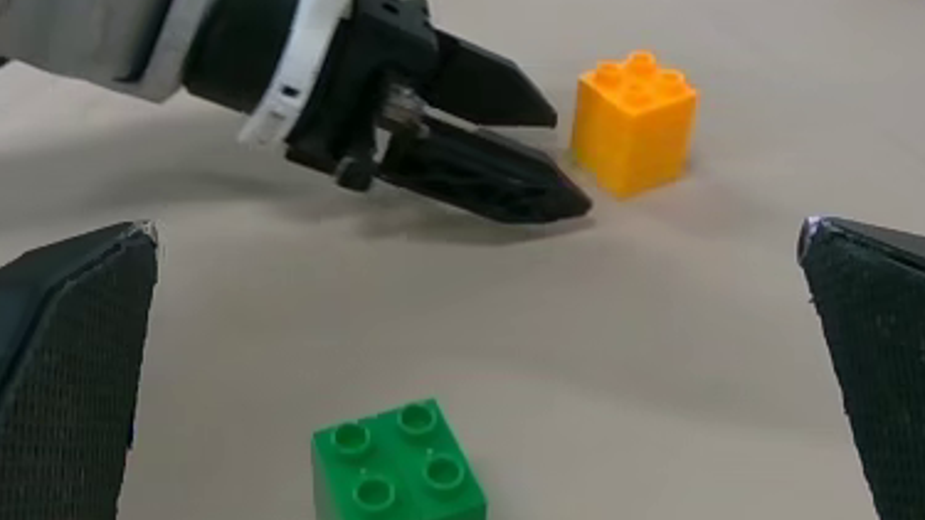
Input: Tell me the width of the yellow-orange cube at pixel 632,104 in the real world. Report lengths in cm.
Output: roughly 4.0cm
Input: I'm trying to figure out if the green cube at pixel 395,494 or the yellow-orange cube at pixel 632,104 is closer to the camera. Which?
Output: The green cube, I think.
